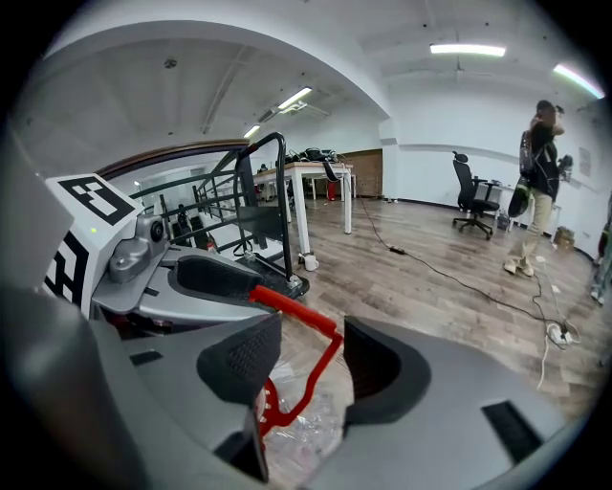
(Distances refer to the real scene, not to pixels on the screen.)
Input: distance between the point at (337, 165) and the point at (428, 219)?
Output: 1.96 m
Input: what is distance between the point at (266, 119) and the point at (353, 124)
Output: 2.75 m
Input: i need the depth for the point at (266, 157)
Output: 6.01 m
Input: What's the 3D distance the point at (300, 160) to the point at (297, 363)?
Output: 1.25 m
